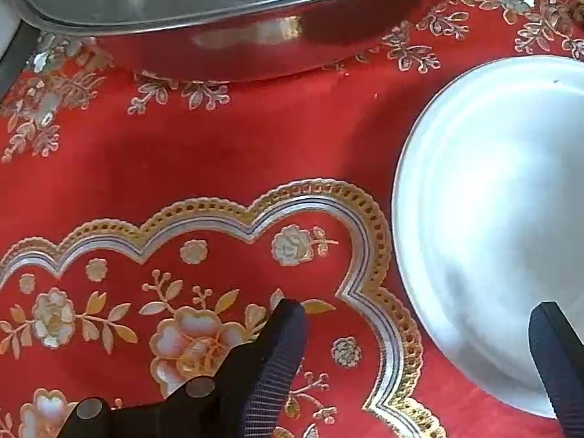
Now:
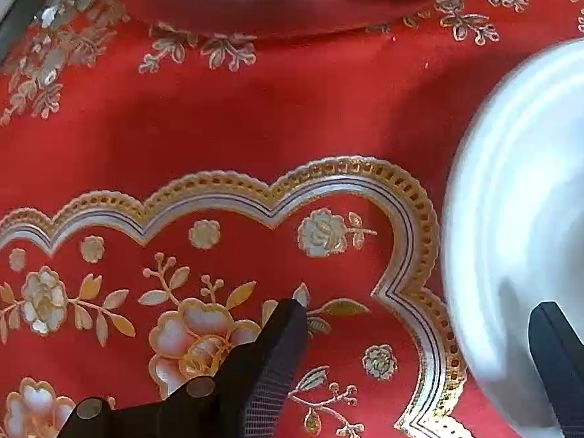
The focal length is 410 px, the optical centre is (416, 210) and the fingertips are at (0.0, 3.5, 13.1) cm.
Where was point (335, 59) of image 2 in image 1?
[297, 96]
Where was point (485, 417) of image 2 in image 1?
[442, 397]
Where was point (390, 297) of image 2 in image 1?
[352, 296]
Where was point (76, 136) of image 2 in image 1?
[75, 171]
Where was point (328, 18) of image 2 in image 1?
[290, 62]
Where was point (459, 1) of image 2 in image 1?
[404, 35]
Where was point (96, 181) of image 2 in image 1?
[97, 211]
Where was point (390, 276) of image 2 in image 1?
[351, 278]
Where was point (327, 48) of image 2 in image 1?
[290, 87]
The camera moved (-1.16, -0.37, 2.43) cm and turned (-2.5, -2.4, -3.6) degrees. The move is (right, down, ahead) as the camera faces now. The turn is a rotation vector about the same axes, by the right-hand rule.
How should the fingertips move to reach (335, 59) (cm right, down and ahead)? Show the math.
In image 1: (297, 96)
Lens distortion: too large to triangulate
Depth by eye ≈ 15.2 cm
Right of the camera ≈ -3.2 cm
Down from the camera ≈ -6.0 cm
Offset = (right, down, depth) - fingertips = (-3.2, -6.0, 15.2) - (0.0, 3.5, 13.1) = (-3.2, -9.5, 2.1) cm
Between the fingers? no
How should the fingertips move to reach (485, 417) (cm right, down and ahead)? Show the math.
In image 1: (442, 397)
Lens distortion: too large to triangulate
Depth by eye ≈ 12.5 cm
Right of the camera ≈ 2.3 cm
Down from the camera ≈ 7.0 cm
Offset = (right, down, depth) - fingertips = (2.3, 7.0, 12.5) - (0.0, 3.5, 13.1) = (2.3, 3.5, -0.6) cm
Between the fingers? no
